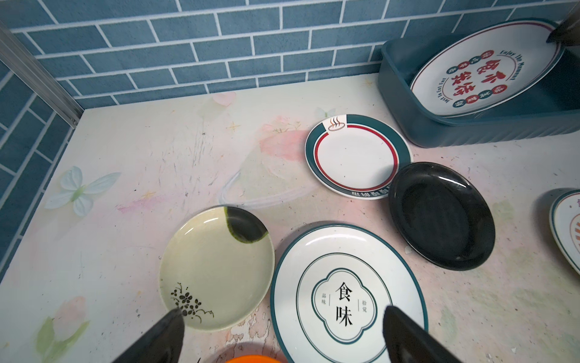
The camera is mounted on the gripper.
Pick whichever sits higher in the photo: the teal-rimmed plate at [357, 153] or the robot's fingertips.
the teal-rimmed plate at [357, 153]

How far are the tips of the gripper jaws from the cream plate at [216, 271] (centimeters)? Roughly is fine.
21 centimeters

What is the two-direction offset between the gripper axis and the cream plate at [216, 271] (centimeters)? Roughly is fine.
left by 9 centimeters, down by 12 centimeters

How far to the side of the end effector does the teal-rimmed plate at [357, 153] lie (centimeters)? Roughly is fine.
right by 14 centimeters

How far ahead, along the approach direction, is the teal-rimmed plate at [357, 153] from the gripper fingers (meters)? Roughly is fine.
0.31 meters

